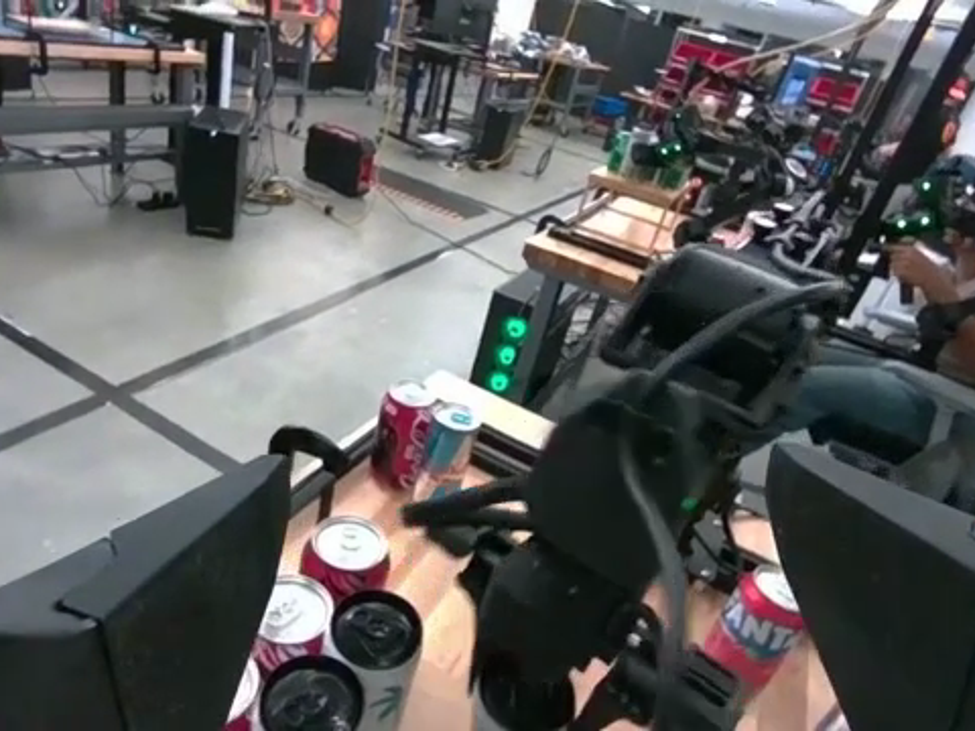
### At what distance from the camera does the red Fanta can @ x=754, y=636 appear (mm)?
599

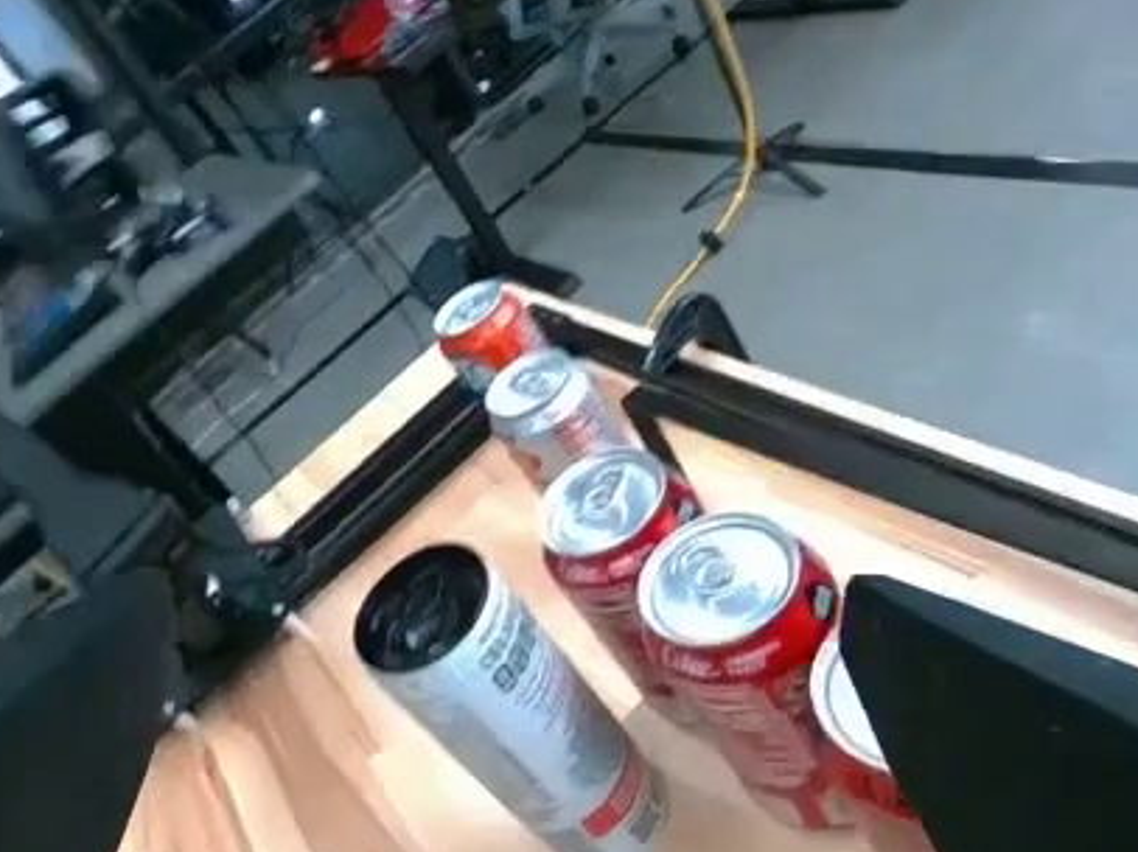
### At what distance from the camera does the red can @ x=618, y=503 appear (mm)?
349

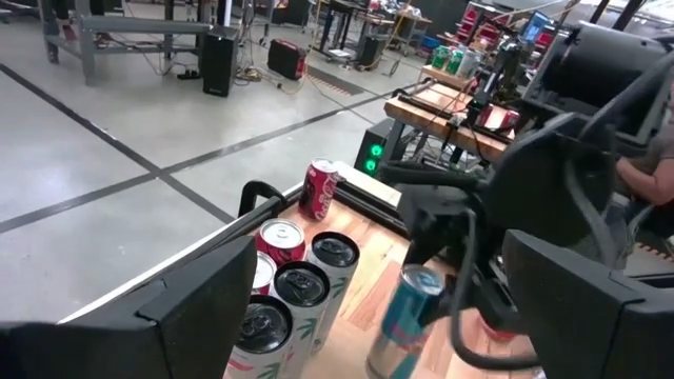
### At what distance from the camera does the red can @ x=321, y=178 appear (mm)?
678

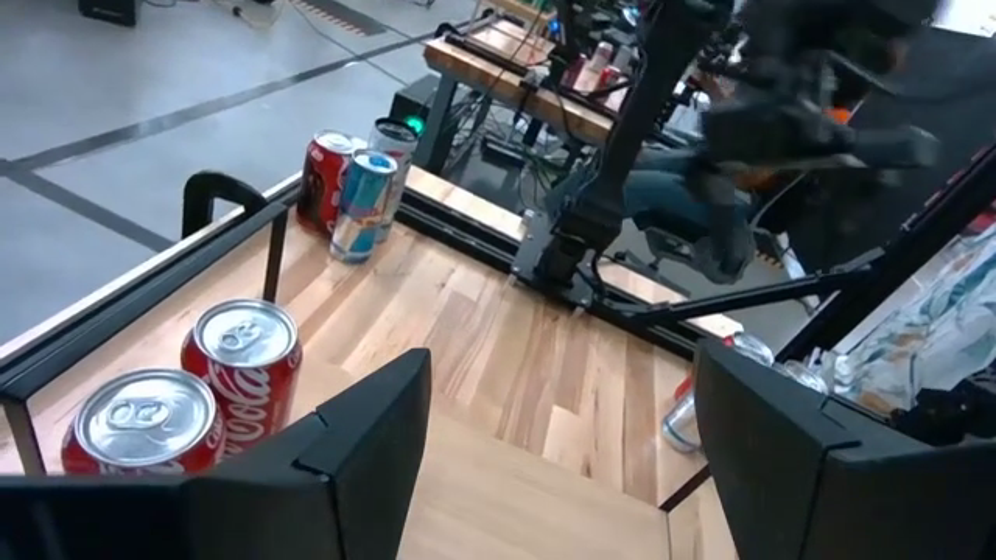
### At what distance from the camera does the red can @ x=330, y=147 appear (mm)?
590

